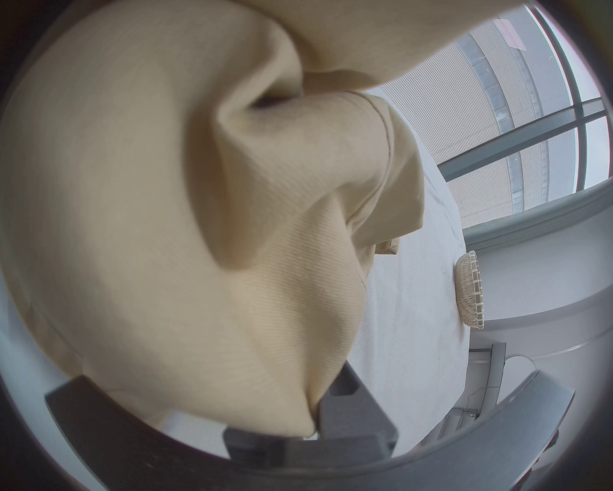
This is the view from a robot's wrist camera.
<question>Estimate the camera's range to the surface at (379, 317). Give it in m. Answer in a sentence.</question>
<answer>It's about 0.162 metres away.</answer>
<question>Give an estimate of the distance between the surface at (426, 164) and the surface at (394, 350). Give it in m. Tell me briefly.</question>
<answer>~0.719 metres</answer>
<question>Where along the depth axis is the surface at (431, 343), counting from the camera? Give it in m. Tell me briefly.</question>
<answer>0.239 metres from the camera.</answer>
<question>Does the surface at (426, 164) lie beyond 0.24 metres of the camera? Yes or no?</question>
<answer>yes</answer>
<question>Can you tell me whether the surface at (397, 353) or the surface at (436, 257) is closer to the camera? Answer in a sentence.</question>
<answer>The surface at (397, 353) is closer to the camera.</answer>
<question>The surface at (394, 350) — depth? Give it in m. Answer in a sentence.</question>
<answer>The camera is 0.169 metres from the surface at (394, 350).</answer>
